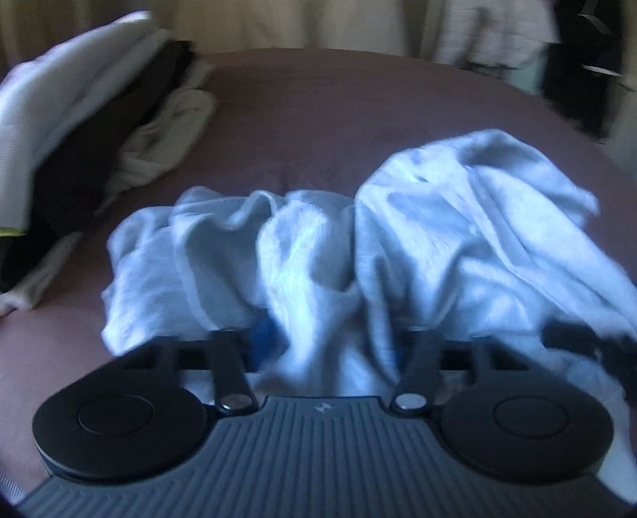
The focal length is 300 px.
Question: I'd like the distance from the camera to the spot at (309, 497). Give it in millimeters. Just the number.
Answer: 38

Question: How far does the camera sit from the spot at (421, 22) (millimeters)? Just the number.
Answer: 762

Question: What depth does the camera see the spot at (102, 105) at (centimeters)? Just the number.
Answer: 21.4

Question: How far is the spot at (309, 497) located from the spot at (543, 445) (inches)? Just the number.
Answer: 1.9

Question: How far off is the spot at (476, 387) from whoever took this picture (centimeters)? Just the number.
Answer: 6.2

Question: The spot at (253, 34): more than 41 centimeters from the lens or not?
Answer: yes

